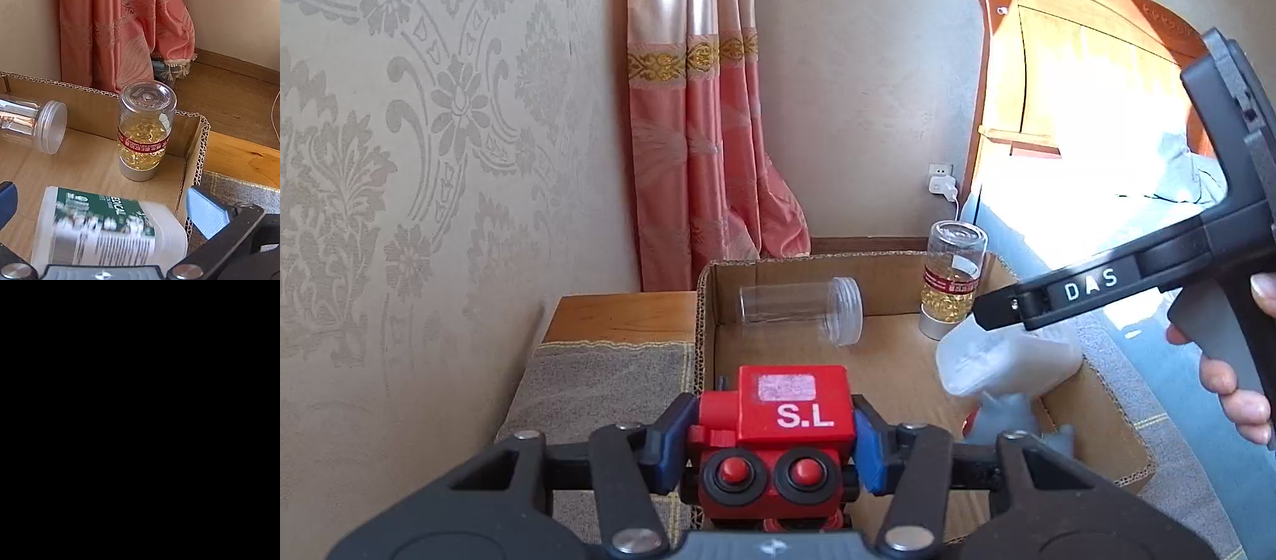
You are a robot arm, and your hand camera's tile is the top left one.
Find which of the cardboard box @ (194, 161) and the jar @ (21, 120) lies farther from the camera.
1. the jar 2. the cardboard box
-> 1.
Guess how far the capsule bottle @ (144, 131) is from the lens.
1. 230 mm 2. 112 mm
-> 1.
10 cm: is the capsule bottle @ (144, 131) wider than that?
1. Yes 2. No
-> 2.
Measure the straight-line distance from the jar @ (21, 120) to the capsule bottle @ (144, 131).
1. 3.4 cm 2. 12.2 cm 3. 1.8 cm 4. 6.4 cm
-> 2.
